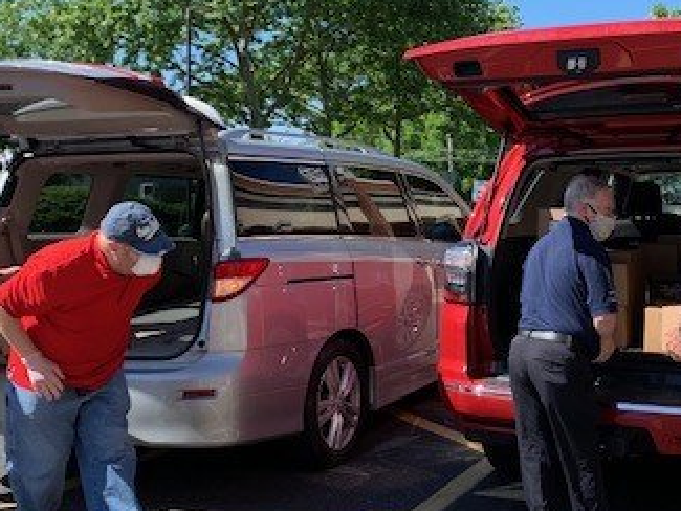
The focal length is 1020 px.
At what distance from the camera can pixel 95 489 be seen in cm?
434

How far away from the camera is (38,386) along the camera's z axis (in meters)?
4.20

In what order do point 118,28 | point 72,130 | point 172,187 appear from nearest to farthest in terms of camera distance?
1. point 72,130
2. point 172,187
3. point 118,28

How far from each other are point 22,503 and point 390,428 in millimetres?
2850

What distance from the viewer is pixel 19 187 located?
20.0 ft

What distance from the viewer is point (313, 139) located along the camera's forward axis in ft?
20.0

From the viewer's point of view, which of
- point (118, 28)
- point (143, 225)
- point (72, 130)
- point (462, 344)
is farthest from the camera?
point (118, 28)

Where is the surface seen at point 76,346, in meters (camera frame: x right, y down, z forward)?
(-1.04, 0.36, 4.25)

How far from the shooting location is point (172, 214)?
23.0 feet

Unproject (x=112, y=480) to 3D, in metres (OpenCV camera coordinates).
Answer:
(-0.91, 0.91, 4.31)

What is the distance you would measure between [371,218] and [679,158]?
2.03 metres

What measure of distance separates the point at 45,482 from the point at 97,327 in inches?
27.0

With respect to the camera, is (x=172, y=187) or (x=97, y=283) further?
(x=172, y=187)

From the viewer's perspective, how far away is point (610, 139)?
505 cm

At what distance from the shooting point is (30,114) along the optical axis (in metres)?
5.59

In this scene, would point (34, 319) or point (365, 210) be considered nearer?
point (34, 319)

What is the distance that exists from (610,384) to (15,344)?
2.56 meters

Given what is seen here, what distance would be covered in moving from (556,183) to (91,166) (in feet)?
9.16

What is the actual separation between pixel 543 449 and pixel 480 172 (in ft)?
171

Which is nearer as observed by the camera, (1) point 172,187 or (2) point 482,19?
(1) point 172,187

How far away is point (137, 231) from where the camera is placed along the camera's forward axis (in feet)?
13.3

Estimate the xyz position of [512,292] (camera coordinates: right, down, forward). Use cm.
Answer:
(90, 19, 531)

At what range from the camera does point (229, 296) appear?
4.97 metres
